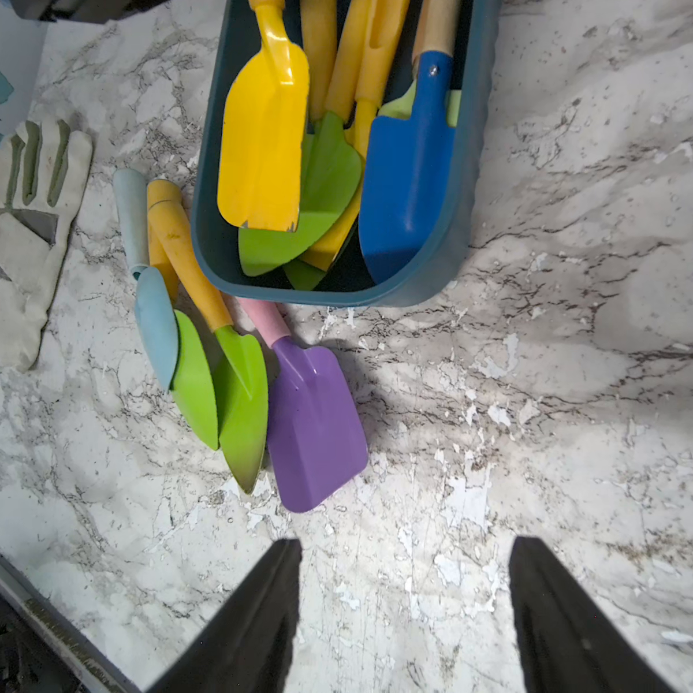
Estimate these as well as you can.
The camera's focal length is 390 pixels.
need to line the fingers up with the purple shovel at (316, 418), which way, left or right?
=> It's left for the purple shovel at (316, 418).
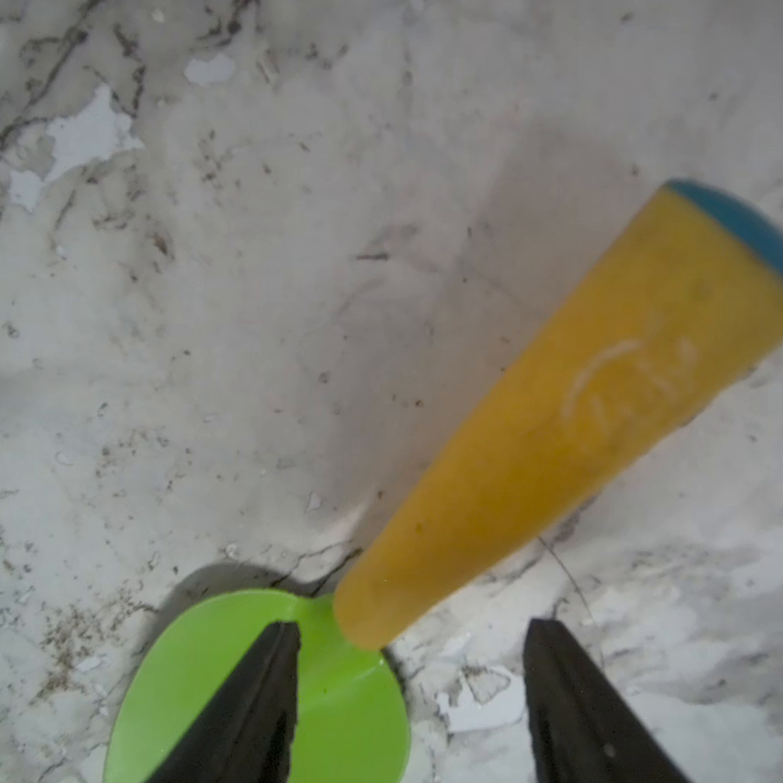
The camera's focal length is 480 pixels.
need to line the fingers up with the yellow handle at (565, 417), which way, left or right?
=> It's right for the yellow handle at (565, 417).
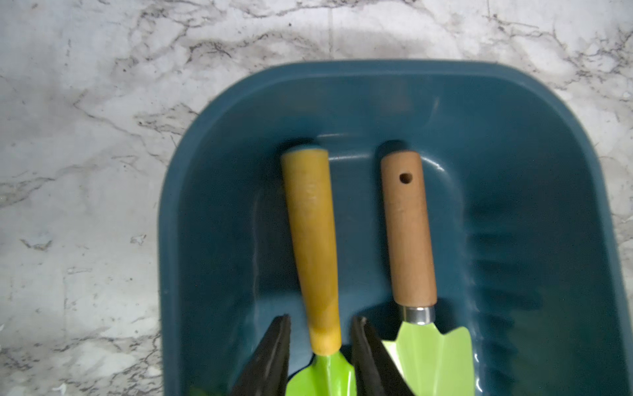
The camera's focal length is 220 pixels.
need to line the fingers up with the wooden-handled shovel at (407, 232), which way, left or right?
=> It's right for the wooden-handled shovel at (407, 232).
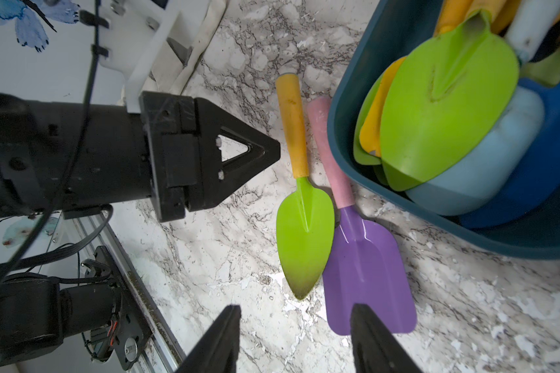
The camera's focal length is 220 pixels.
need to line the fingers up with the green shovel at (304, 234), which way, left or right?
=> It's right for the green shovel at (304, 234).
